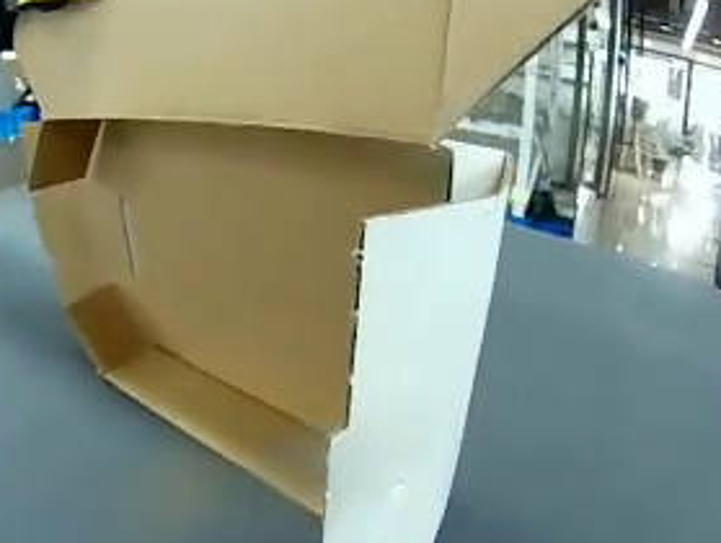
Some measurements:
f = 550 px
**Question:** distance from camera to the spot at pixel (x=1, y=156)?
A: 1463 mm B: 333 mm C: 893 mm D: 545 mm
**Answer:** A

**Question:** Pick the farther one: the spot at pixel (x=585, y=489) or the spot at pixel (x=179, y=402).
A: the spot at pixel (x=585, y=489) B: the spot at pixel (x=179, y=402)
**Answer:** B

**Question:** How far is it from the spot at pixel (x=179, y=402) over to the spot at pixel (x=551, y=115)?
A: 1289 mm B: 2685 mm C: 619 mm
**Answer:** B

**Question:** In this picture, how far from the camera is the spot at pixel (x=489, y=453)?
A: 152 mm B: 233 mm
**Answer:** B

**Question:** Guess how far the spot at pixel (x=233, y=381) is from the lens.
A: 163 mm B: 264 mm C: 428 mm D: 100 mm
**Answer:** B

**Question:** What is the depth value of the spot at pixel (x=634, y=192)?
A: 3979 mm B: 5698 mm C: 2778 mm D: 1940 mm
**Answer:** A

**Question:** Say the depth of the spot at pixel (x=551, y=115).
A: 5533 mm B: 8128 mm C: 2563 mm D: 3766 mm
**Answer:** C

